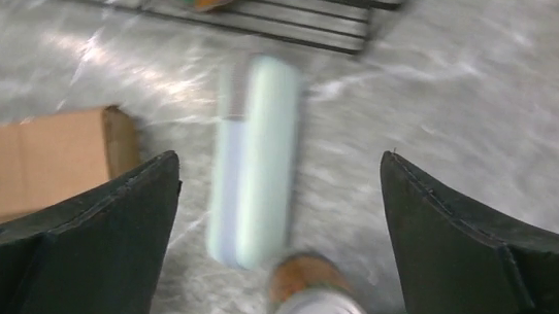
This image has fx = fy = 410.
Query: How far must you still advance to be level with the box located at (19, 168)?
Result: 7.9 centimeters
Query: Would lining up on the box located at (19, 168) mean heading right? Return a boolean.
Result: false
